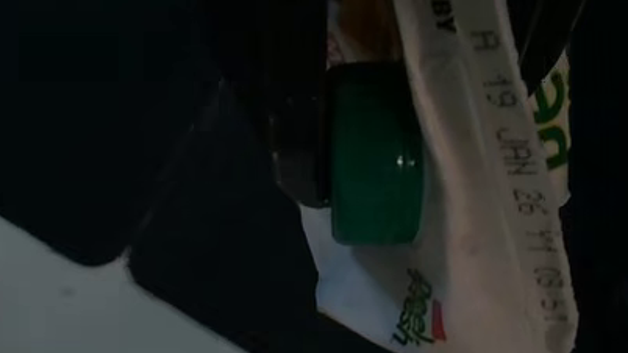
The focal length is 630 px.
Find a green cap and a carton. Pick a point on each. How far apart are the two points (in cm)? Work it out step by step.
Green cap: at (374, 174), depth ~ 8.0 cm
Carton: at (460, 194), depth ~ 7.5 cm
Offset in the image plane ~ 1.0 cm
Depth offset = 8.0 - 7.5 = 0.5 cm
Straight-line distance = sqrt(offset in the image plane**2 + depth offset**2) = sqrt(1.0**2 + 0.5**2) = 1.1 cm
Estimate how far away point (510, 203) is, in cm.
7.3
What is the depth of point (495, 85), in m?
0.07
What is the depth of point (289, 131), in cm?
7.9
